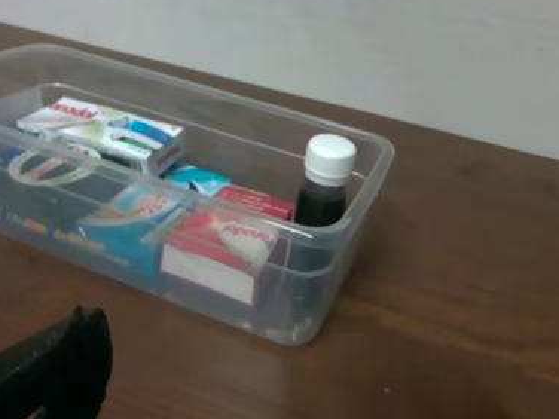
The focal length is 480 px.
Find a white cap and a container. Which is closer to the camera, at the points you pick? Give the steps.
White cap: pixel (330, 147), depth ≈ 28.4 cm
Container: pixel (11, 86), depth ≈ 38.0 cm
Comparison: 28.4 < 38.0
Closer: white cap
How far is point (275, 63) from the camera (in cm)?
63.2
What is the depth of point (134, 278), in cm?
31.4
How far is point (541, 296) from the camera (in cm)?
37.1
